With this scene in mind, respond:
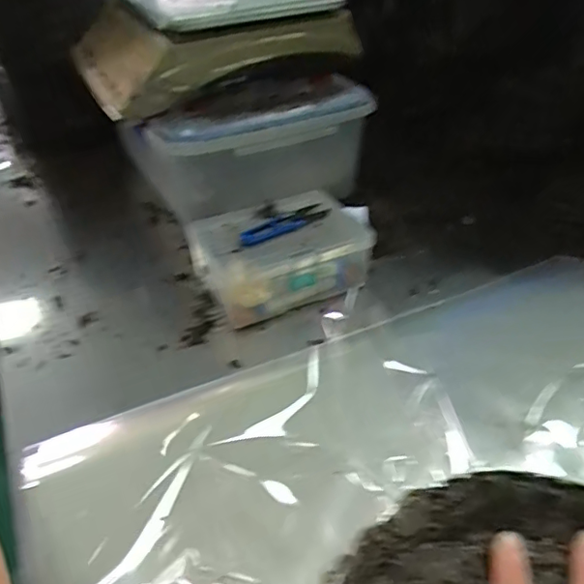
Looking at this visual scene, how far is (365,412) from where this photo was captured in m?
0.442

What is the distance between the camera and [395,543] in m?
0.278

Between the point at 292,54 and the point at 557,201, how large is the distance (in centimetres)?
39.3

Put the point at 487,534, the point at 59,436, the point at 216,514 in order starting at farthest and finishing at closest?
1. the point at 59,436
2. the point at 216,514
3. the point at 487,534

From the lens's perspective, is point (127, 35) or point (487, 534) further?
point (127, 35)

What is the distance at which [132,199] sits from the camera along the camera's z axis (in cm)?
77.9

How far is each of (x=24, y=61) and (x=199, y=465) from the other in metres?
0.638

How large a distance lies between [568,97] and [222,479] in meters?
0.586

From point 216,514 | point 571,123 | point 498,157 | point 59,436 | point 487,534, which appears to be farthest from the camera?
point 498,157

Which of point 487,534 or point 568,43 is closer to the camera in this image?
point 487,534

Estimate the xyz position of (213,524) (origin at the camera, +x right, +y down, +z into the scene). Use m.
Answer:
(-0.060, 0.176, 0.414)

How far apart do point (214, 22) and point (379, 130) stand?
1.443ft

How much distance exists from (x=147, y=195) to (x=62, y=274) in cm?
16.9

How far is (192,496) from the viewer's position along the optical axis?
413 mm

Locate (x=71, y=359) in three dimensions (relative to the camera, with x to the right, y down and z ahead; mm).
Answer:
(-225, 69, 557)

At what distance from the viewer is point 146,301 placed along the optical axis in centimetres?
62.7

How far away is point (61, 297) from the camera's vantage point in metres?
0.621

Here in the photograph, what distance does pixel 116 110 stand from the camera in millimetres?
574

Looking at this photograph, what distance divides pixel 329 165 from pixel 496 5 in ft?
0.962

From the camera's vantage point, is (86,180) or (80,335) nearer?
(80,335)

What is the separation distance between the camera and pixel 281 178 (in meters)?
0.785

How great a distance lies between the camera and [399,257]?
0.672 metres

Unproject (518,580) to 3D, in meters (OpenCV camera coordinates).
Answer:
(0.116, 0.147, 0.278)
